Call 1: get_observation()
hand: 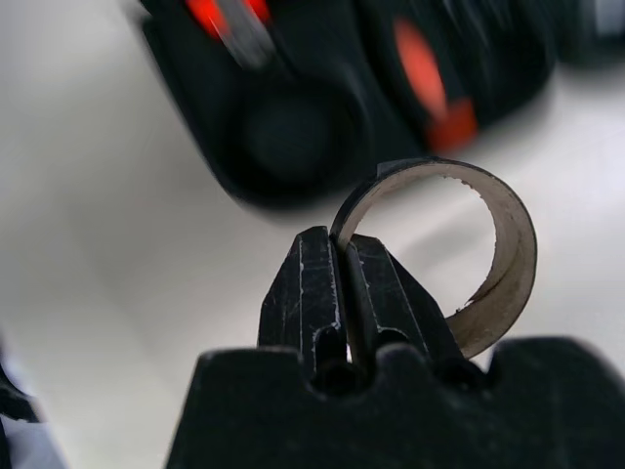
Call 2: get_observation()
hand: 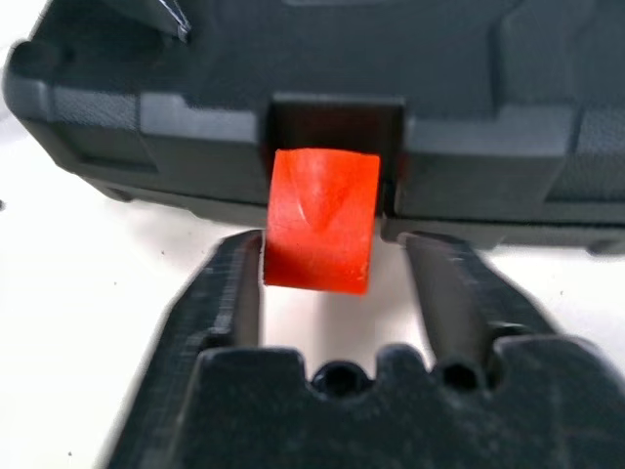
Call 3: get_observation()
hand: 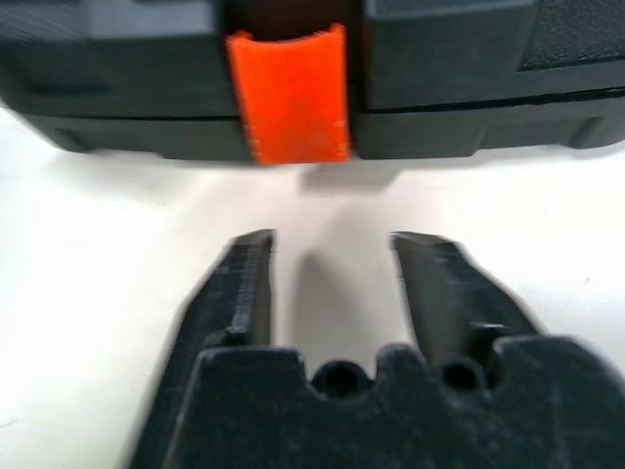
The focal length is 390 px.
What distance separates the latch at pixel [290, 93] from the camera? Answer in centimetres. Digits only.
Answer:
9.0
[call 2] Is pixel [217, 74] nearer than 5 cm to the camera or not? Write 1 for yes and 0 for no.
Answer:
0
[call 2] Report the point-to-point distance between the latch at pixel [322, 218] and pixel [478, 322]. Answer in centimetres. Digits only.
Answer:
4.5
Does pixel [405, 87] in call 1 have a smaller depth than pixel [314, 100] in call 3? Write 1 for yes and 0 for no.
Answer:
0
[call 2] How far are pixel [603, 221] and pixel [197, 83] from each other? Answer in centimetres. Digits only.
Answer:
12.1
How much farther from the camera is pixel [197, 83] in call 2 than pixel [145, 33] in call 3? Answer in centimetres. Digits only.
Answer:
2.0
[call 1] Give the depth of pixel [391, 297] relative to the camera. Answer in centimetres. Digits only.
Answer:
6.9
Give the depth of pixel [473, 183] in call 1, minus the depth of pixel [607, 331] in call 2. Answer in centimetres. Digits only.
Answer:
-2.9
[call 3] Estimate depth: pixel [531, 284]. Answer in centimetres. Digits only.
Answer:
11.0
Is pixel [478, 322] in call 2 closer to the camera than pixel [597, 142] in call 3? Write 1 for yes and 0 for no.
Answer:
1
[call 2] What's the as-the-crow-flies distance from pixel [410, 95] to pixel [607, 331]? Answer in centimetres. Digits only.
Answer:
10.3
